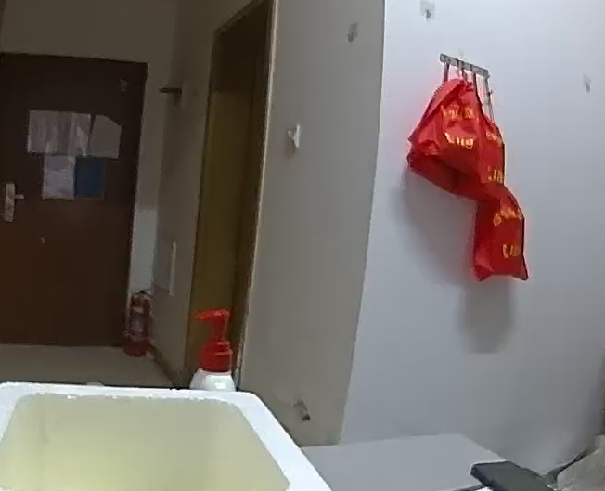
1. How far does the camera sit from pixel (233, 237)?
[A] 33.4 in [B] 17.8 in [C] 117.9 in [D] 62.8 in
C
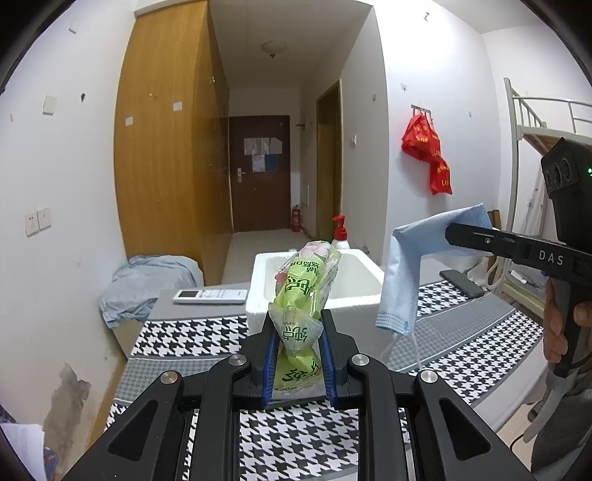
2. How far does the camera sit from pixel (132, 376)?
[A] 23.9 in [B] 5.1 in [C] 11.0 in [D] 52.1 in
C
